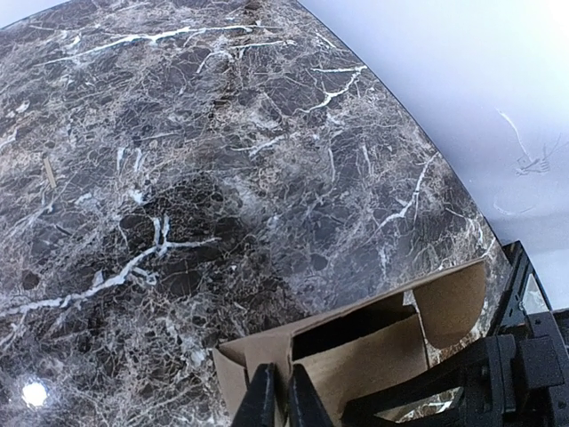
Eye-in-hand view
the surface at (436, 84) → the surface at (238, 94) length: 32.5 centimeters
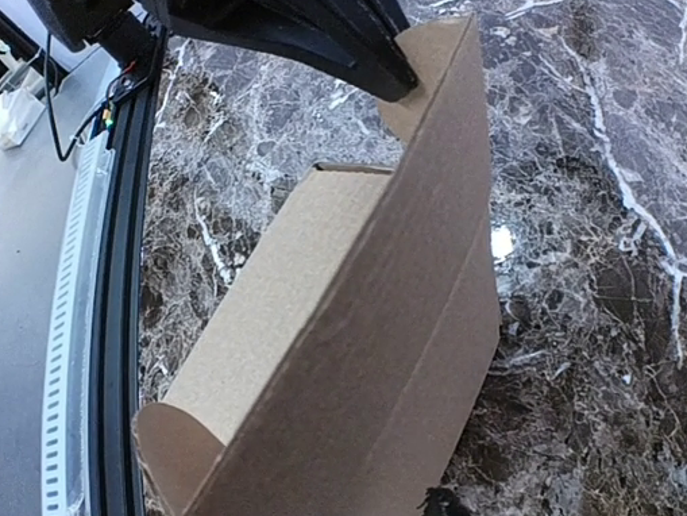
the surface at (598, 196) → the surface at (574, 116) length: 5.9 centimeters
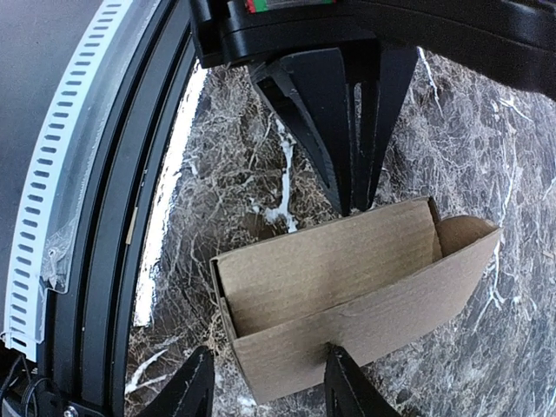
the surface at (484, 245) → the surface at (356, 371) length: 7.4 centimeters
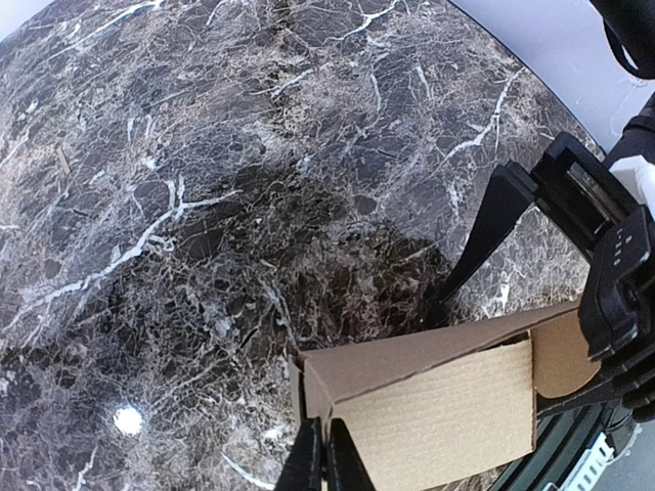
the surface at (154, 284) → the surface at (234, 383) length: 8.8 centimeters
